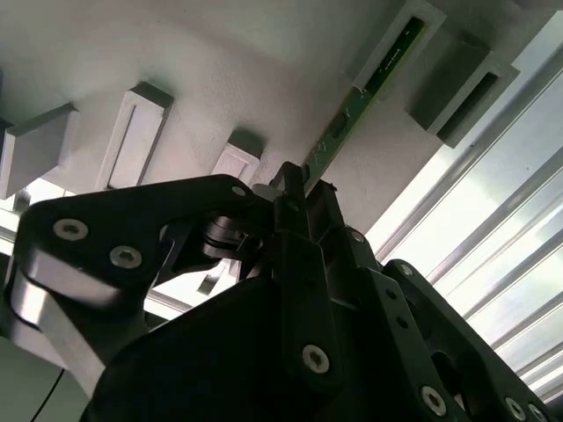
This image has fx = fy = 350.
What's the distance to the spot at pixel 243,301 from the camera position, in cm?
about 8.0 cm
Checking: how far is the spot at pixel 522,234 from my camera right now, in cm?
about 19.8 cm
I'm checking: the spot at pixel 175,198 further than 20 cm from the camera? Write 1 for yes and 0 for no.
0
camera to the spot at pixel 461,358 distance pls
[cm]
about 9.4 cm
Estimate how far from the lens the spot at pixel 292,227 is. [cm]
about 11.1 cm
How far does the spot at pixel 292,227 sit from the spot at pixel 70,274, in cm?
about 6.3 cm
